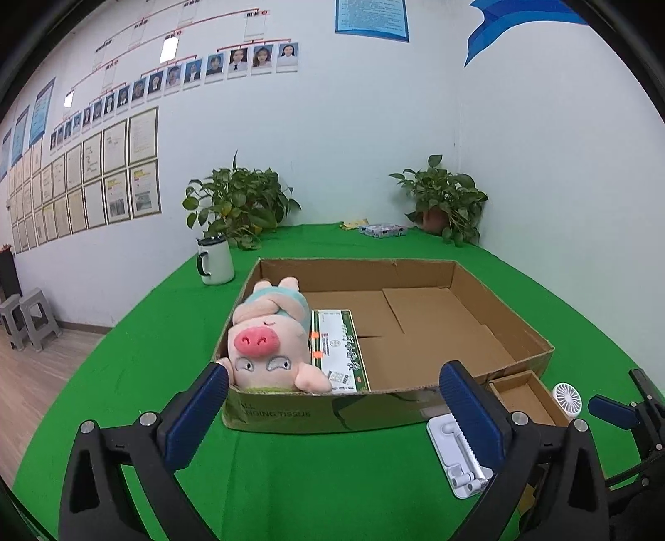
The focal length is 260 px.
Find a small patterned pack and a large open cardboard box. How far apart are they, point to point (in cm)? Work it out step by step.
Small patterned pack: at (382, 230), depth ≈ 104.3 cm
Large open cardboard box: at (503, 316), depth ≈ 38.8 cm
Difference across the image ≈ 30.8 cm
Depth difference = 104.3 - 38.8 = 65.5 cm
Total distance = sqrt(difference across the image^2 + depth difference^2) = sqrt(30.8^2 + 65.5^2) = 72.4 cm
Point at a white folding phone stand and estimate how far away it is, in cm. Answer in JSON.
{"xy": [455, 456], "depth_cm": 21.2}
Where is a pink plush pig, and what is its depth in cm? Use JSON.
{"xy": [270, 337], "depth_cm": 26.6}
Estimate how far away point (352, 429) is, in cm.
26.1
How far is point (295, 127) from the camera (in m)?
1.06
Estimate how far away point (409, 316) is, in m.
0.49
